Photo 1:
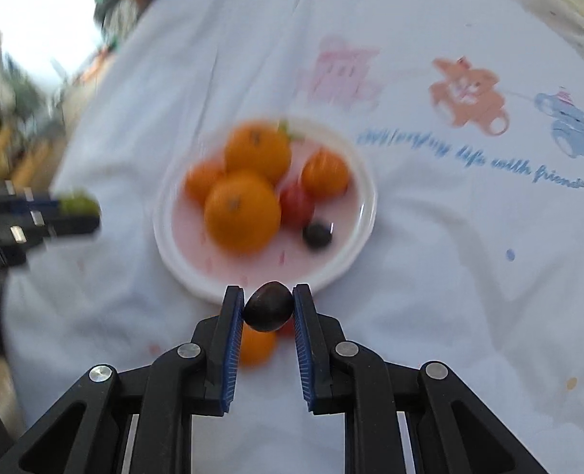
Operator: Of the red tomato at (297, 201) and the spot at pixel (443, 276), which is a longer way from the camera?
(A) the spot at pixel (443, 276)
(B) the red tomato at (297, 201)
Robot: (B) the red tomato at (297, 201)
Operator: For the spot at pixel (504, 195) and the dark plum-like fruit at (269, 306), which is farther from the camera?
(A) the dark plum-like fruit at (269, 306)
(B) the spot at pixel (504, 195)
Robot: (B) the spot at pixel (504, 195)
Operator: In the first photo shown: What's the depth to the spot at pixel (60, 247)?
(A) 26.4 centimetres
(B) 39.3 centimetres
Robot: (A) 26.4 centimetres
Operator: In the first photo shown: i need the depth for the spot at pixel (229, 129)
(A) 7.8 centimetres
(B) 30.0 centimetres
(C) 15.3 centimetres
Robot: (B) 30.0 centimetres
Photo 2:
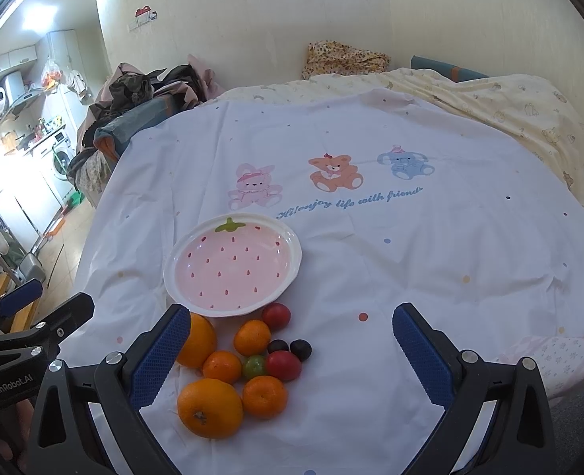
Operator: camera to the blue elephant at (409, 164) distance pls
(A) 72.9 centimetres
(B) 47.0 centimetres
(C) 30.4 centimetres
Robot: (B) 47.0 centimetres
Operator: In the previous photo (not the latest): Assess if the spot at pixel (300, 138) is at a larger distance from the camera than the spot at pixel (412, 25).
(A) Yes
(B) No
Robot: (B) No
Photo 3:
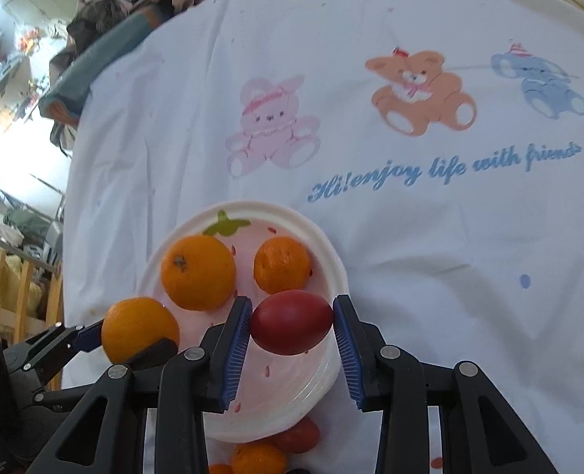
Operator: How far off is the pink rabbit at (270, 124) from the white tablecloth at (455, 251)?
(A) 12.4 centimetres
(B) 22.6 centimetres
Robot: (B) 22.6 centimetres
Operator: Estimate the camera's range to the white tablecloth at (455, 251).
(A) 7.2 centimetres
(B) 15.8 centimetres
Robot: (B) 15.8 centimetres
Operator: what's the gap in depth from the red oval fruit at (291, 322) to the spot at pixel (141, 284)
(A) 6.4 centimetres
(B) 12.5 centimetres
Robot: (B) 12.5 centimetres
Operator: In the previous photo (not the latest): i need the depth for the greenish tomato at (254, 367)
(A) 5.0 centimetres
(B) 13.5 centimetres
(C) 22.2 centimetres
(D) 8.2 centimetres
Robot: (C) 22.2 centimetres
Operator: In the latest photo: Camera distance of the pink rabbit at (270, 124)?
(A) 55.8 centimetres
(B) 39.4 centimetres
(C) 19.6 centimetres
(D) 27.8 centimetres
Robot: (D) 27.8 centimetres
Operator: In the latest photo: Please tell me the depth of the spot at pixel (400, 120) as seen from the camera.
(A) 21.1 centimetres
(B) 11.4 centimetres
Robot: (A) 21.1 centimetres
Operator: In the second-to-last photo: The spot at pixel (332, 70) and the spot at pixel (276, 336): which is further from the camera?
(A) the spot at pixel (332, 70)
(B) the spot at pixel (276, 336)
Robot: (A) the spot at pixel (332, 70)
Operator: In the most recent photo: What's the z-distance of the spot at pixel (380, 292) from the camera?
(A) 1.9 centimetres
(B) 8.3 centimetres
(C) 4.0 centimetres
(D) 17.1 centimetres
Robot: (D) 17.1 centimetres
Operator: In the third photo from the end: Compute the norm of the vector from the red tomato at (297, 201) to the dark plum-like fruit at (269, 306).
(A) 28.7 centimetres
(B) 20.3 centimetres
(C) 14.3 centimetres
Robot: (C) 14.3 centimetres
